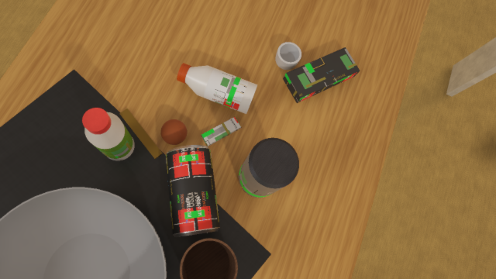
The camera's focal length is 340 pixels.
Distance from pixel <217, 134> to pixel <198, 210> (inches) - 5.5 inches
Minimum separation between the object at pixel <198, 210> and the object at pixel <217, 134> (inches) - 0.6 inches
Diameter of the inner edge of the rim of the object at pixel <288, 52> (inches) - 1.4 inches
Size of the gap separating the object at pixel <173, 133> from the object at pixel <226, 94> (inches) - 2.0 inches
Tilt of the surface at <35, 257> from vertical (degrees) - 60 degrees
